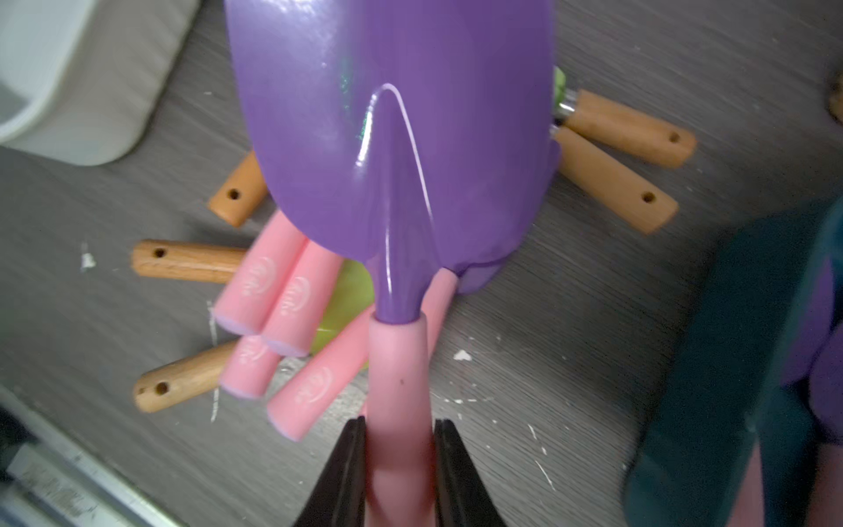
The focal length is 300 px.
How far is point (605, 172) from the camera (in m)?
0.175
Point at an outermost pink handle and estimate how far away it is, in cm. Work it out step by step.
Location: (244, 304)
Edges: (241, 263), (281, 288)
Span in the image = sqrt((281 - 241)^2 + (288 - 263)^2) = 47 px
Actual span: about 2.3 cm
Distance = focal length * actual span / span in the image = 300 * 2.3 / 47 = 14.7 cm
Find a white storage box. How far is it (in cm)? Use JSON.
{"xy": [86, 53], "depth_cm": 16.4}
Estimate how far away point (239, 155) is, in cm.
21.6
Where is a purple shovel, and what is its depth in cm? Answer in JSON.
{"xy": [396, 99], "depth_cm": 6.9}
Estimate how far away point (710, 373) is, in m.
0.159
